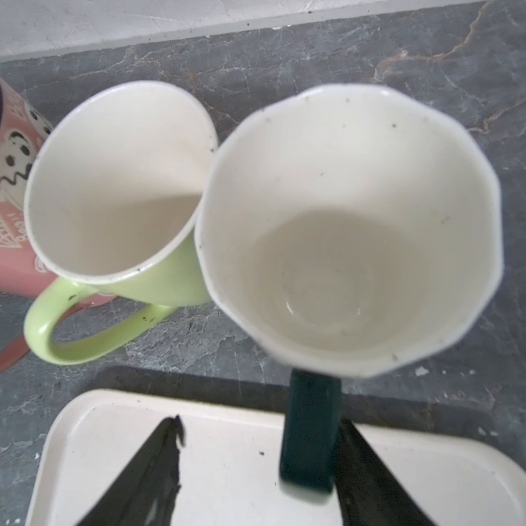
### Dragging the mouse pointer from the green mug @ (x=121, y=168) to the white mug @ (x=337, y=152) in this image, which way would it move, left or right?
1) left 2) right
2)

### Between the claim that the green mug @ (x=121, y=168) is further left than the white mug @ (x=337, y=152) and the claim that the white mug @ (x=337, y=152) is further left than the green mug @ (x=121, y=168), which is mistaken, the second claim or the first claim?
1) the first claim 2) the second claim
2)

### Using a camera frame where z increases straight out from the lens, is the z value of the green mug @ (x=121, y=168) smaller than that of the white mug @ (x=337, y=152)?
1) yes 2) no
2)

